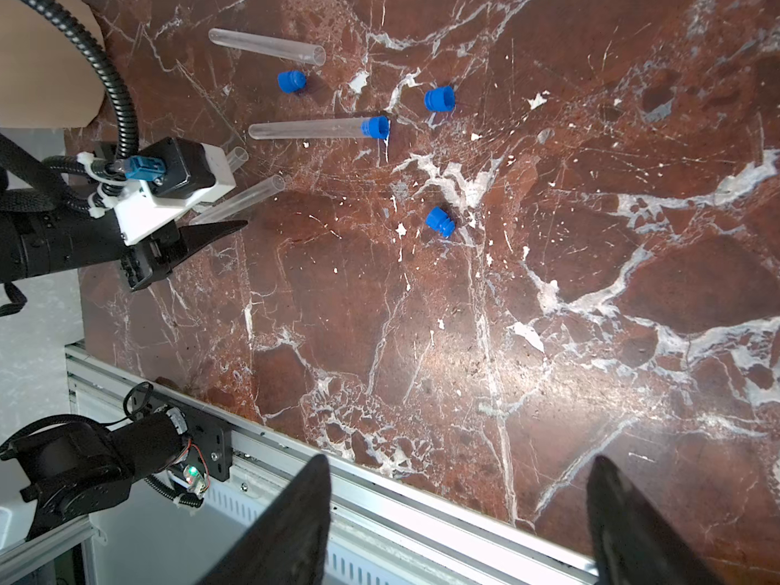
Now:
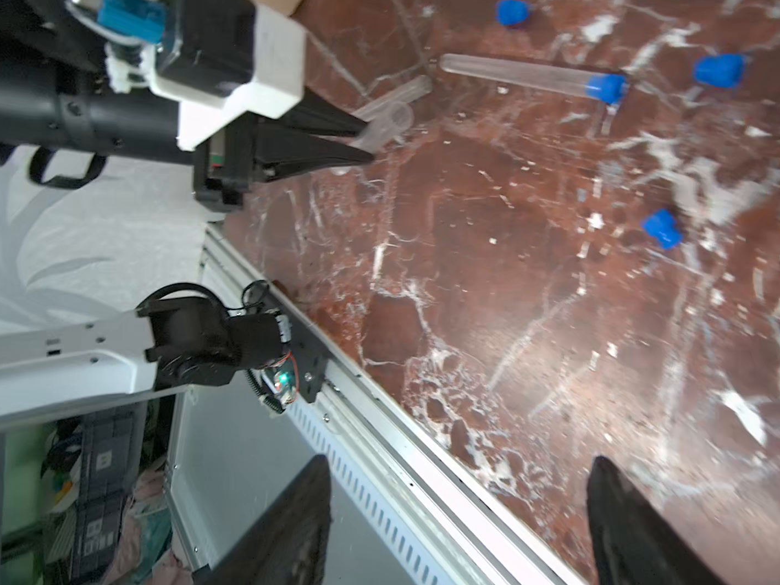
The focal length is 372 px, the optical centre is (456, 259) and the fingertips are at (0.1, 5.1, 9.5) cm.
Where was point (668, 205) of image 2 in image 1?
[440, 204]
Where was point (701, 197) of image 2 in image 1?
[459, 191]
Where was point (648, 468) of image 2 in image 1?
[489, 402]
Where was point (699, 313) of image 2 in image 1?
[483, 275]
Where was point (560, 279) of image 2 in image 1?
[392, 283]
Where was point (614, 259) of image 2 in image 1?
[421, 255]
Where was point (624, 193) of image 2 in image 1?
[413, 203]
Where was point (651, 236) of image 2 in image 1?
[436, 229]
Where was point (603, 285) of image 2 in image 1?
[421, 277]
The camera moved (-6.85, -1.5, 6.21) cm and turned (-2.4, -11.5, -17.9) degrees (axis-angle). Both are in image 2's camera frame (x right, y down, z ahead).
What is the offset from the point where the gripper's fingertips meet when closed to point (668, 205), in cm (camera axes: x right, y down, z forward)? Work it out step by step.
Same point in image 1: (440, 204)
Lens distortion: small
Without the rotation = (440, 204) rotated by (2.4, 11.5, 17.9) degrees = (535, 197)
Disparity in x = 535 − 668 = -133 px
Pixels from centre = 535 − 456 = 79 px
Depth = (focal length × move right − pixels from centre × move ahead) / disparity = (372 × (-6.85) − 79 × 6.21) / (-133) = (-2548.2 − 490.59) / (-133) = -3038.79 / (-133) = 22.8 cm
Right of the camera ≈ 13.0 cm
Down from the camera ≈ -3.1 cm
From the fingertips = (right, down, depth) − fingertips = (13.0, -3.1, 22.8) − (0.1, 5.1, 9.5) = (12.9, -8.2, 13.3) cm
Would the fingertips close on that exact spot? no
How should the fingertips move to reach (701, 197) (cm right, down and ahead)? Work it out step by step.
Same point in image 1: (459, 191)
Lens distortion: small
Without the rotation = (459, 191) rotated by (2.4, 11.5, 17.9) degrees = (558, 189)
Disparity in x = 558 − 701 = -143 px
Pixels from centre = 558 − 456 = 102 px
Depth = (focal length × move right − pixels from centre × move ahead) / disparity = (372 × (-6.85) − 102 × 6.21) / (-143) = (-2548.2 − 633.42) / (-143) = -3181.62 / (-143) = 22.2 cm
Right of the camera ≈ 14.7 cm
Down from the camera ≈ -3.5 cm
From the fingertips = (right, down, depth) − fingertips = (14.7, -3.5, 22.2) − (0.1, 5.1, 9.5) = (14.6, -8.6, 12.7) cm
Would the fingertips close on that exact spot? no
